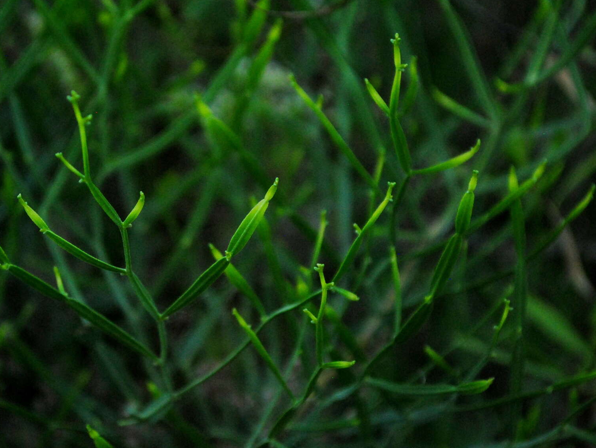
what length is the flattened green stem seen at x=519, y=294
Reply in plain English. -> I'd put the flattened green stem seen at x=519, y=294 at 0.102m.
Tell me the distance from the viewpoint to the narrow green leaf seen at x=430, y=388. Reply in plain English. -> It's roughly 0.395m from the lens.
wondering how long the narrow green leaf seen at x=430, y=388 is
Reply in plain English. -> around 0.050m
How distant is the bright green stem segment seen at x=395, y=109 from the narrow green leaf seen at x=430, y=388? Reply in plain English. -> Just about 0.121m.
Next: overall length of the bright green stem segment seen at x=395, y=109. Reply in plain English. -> Estimated 0.049m.
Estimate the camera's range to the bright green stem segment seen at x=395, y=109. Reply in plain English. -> The camera is 0.343m from the bright green stem segment seen at x=395, y=109.
